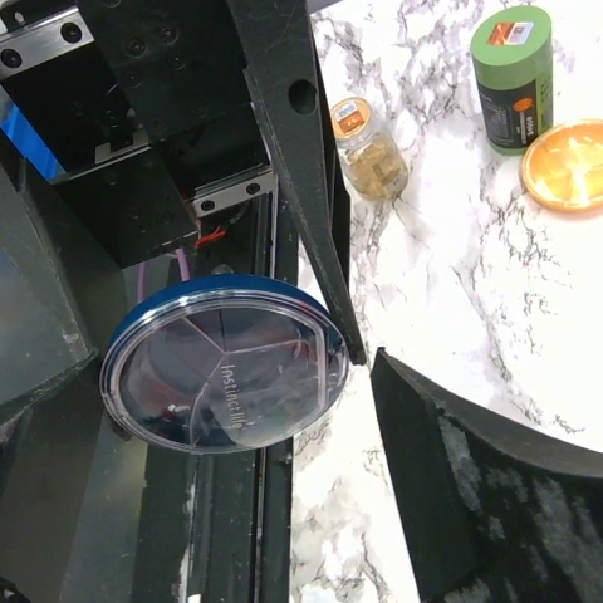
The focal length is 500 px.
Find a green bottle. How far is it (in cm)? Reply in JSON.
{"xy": [516, 78], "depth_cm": 33.3}
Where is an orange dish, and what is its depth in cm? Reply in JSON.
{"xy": [579, 163], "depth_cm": 37.0}
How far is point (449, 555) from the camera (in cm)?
9.3
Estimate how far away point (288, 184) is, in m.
0.142
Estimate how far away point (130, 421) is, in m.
0.151
